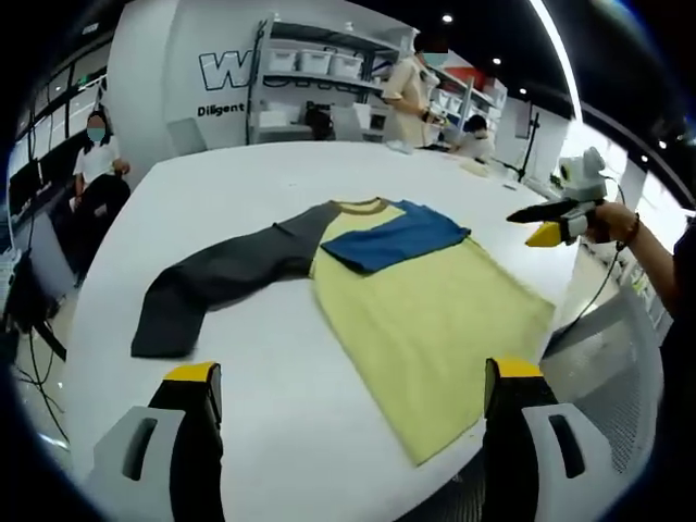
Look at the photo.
(1) Find the distance between the spot at (468, 297) and the camera.
Solution: 0.304 m
(2) From the camera's point of view, is the spot at (359, 195) or the spot at (477, 174) farther away?
Solution: the spot at (477, 174)
(3) Is it the case that the spot at (317, 298) is closer to the camera than the spot at (322, 82)?
Solution: yes
(4) Kindly provide the distance between the spot at (468, 297) and the spot at (477, 174).
Solution: 1.136 m
(5) Any idea how far the spot at (317, 298) is from the spot at (258, 309)?
Solution: 0.070 m
